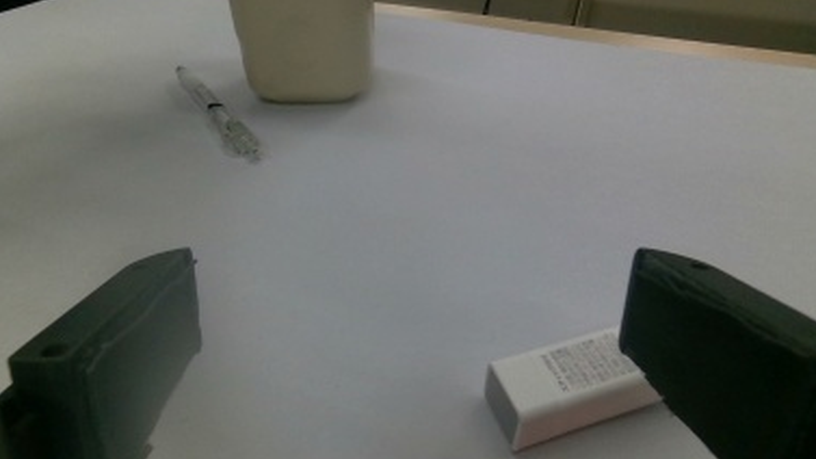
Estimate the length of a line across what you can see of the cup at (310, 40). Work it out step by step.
True size ≈ 8.4 cm
Opposite edges: (239, 40), (371, 40)
Size in the image = 371 - 239 = 132 px
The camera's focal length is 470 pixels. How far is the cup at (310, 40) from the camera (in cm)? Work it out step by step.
Distance from the camera = focal length * true size / size in the image = 470 * 8.4 / 132 = 29.9 cm
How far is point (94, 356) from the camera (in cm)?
6.0
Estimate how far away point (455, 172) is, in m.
0.244
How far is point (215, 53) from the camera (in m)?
0.386
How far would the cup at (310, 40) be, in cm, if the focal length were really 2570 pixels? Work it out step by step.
Distance from the camera = focal length * true size / size in the image = 2570 * 8.4 / 132 = 163.5 cm
